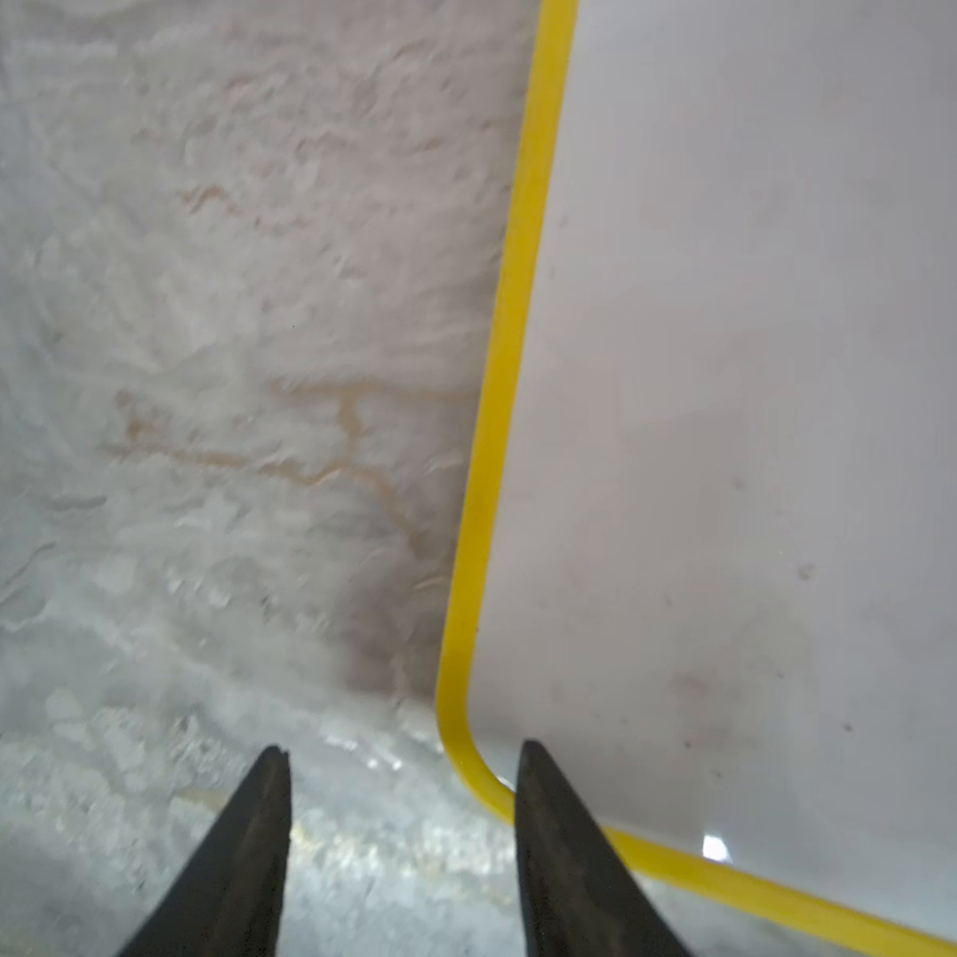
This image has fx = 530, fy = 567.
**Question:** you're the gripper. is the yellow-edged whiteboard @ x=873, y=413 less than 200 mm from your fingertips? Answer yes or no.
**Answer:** yes

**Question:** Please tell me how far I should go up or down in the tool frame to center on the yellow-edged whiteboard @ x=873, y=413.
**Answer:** up 59 mm

